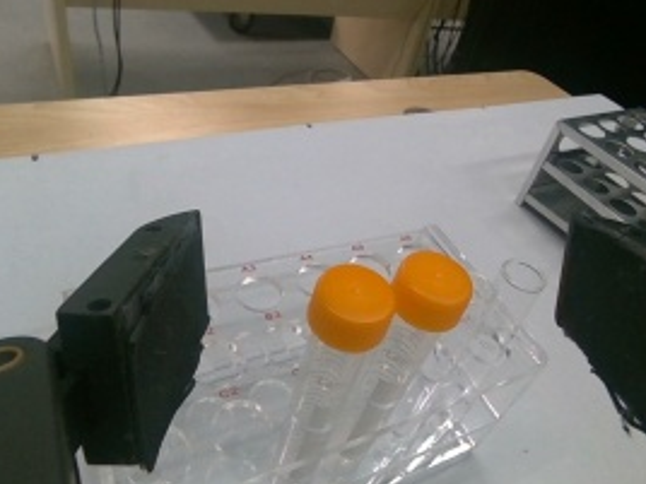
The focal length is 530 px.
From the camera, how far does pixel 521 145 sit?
473 millimetres

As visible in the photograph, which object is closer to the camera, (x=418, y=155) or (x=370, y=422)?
(x=370, y=422)

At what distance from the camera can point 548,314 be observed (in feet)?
1.04

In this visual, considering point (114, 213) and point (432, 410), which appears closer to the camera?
point (432, 410)

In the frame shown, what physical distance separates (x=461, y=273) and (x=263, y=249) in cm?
18.3

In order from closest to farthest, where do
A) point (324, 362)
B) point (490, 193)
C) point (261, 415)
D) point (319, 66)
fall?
point (324, 362) < point (261, 415) < point (490, 193) < point (319, 66)

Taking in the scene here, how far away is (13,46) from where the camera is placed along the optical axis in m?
1.81

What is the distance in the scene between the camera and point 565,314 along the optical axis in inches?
4.14

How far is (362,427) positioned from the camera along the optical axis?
169 mm

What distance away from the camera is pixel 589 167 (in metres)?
0.37

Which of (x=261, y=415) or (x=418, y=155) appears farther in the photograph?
(x=418, y=155)

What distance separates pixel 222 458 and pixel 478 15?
4.935 ft

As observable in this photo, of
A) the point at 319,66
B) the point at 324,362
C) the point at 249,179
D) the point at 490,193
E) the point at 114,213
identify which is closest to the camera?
the point at 324,362

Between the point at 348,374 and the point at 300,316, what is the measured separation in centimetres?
5.1

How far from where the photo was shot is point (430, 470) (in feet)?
0.75

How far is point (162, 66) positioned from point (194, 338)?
2.00 meters

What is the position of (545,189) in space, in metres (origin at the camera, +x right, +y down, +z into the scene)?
(0.165, -0.039, 0.383)

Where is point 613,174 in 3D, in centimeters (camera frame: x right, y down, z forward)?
(20.7, -4.8, 36.9)

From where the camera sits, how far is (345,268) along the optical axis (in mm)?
135

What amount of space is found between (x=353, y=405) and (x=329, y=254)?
72 millimetres

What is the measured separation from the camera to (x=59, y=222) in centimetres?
29.5

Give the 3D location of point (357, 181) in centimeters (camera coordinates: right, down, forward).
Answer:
(2.6, -4.4, 38.2)

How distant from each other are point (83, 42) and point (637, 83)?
1742mm
